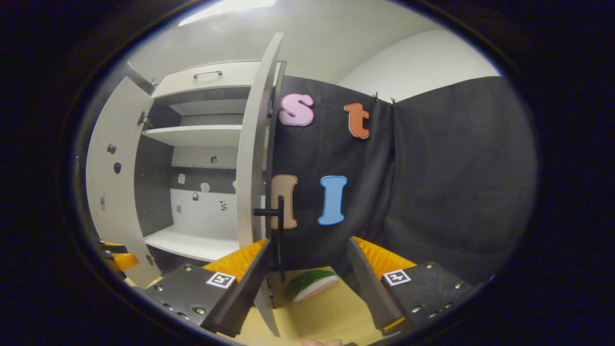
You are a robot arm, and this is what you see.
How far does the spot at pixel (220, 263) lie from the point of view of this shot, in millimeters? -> Roughly 85 mm.
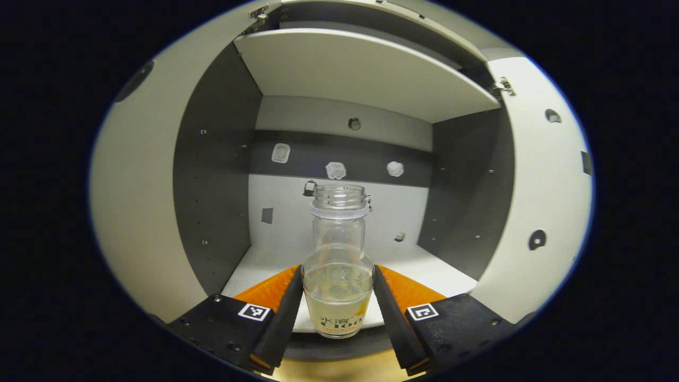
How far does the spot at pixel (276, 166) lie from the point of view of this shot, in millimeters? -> Roughly 358 mm.
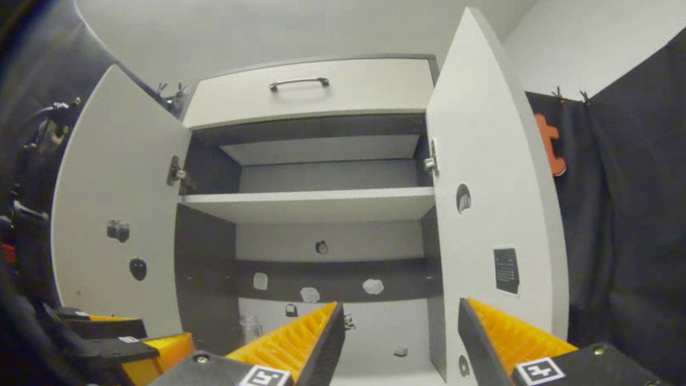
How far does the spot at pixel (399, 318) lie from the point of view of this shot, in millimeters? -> Roughly 580 mm.
